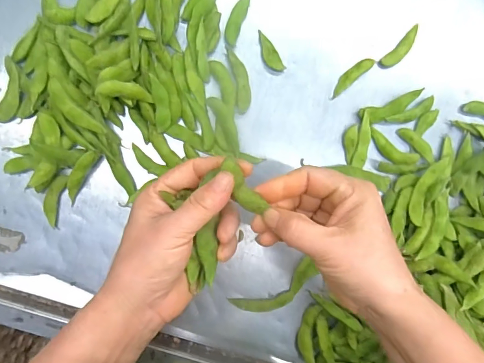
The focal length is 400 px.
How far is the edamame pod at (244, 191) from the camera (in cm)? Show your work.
Opposite edges: (224, 160), (263, 214)
Real span: about 4.4 cm
Apparent span = sqrt((263 - 224)^2 + (214 - 160)^2) = 67 px
Depth = focal length * real span / apparent span = 400 * 4.4 / 67 = 26.3 cm
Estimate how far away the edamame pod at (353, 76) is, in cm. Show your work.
Opposite edges: (331, 96), (374, 60)
Real span: about 5.7 cm
Apparent span = sqrt((374 - 331)^2 + (96 - 60)^2) = 56 px
Depth = focal length * real span / apparent span = 400 * 5.7 / 56 = 40.7 cm
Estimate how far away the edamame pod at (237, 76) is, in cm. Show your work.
Opposite edges: (231, 48), (244, 113)
Real span: about 6.6 cm
Apparent span = sqrt((244 - 231)^2 + (113 - 48)^2) = 66 px
Depth = focal length * real span / apparent span = 400 * 6.6 / 66 = 40.0 cm
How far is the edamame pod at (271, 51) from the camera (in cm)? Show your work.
Opposite edges: (258, 30), (279, 73)
Real span: about 4.7 cm
Apparent span = sqrt((279 - 258)^2 + (73 - 30)^2) = 48 px
Depth = focal length * real span / apparent span = 400 * 4.7 / 48 = 39.2 cm
